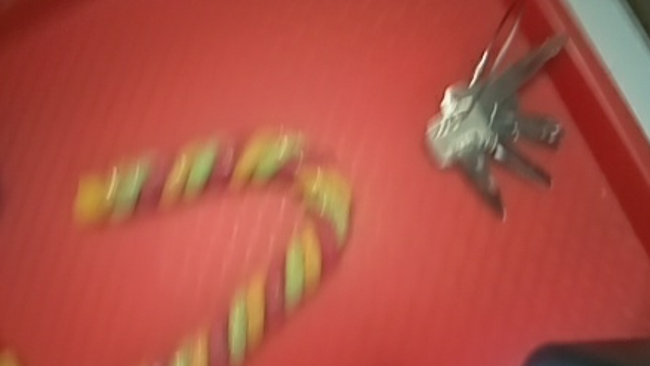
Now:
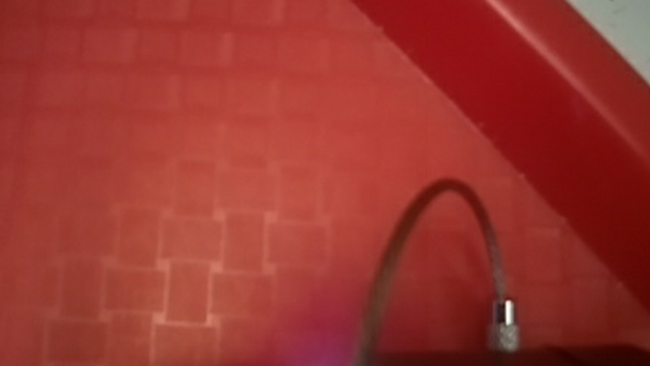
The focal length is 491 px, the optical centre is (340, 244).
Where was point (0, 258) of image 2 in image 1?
[340, 23]
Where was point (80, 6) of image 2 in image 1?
out of view
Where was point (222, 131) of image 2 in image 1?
[422, 1]
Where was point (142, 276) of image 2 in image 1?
[386, 40]
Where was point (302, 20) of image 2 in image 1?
out of view
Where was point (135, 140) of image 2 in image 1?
out of view
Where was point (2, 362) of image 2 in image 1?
[334, 54]
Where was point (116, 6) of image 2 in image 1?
out of view
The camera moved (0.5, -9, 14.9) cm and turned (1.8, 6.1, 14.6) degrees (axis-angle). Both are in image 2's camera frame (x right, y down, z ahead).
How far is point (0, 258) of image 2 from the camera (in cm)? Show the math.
Same point in image 1: (340, 23)
Lens distortion: too large to triangulate
Estimated depth ~ 7.3 cm
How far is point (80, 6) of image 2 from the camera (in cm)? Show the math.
Same point in image 1: out of view, so can't triangulate
Estimated depth ~ 8.0 cm
